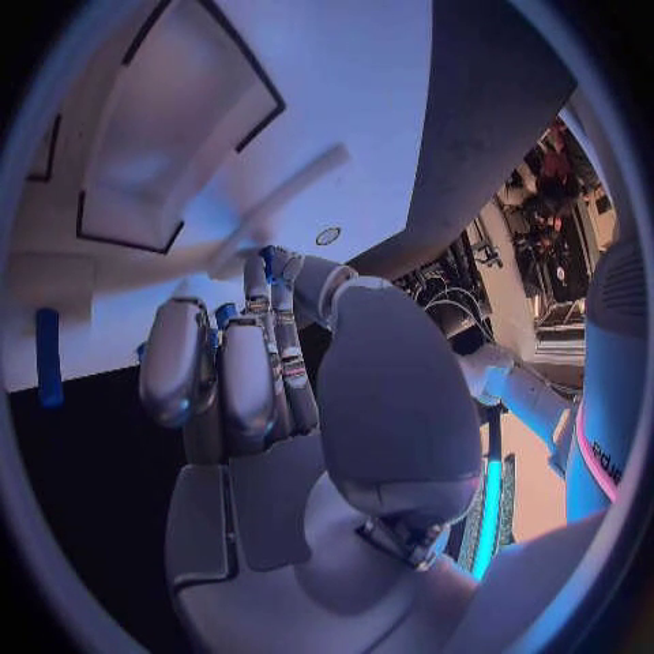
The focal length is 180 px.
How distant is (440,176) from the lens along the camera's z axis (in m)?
0.129

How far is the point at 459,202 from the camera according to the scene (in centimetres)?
19.3

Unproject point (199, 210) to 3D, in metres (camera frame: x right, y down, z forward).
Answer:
(-0.059, -0.044, 0.069)

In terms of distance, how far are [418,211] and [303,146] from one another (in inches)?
6.94

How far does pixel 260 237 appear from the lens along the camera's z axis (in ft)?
0.358

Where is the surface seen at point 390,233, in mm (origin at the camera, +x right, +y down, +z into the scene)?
(84, -92, 207)

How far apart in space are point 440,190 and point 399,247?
0.437 feet

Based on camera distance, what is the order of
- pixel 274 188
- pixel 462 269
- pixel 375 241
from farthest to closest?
pixel 462 269 > pixel 375 241 > pixel 274 188

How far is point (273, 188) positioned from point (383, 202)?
98mm

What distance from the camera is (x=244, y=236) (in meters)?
0.101

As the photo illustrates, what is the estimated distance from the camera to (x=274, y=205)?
9.1 cm

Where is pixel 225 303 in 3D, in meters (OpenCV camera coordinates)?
(-0.097, -0.018, 0.166)

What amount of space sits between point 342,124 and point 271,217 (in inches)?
2.20

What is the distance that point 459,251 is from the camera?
44.9 centimetres

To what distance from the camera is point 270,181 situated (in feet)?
0.255

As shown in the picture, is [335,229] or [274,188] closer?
[274,188]

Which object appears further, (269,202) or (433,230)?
(433,230)

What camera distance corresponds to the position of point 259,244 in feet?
0.377

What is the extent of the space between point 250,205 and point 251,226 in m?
0.013

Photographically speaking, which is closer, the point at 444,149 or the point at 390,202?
the point at 444,149

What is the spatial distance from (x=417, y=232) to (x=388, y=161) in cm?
18.9

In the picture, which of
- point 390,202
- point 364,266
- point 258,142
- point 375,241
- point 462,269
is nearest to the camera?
point 258,142

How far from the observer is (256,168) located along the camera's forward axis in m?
0.067
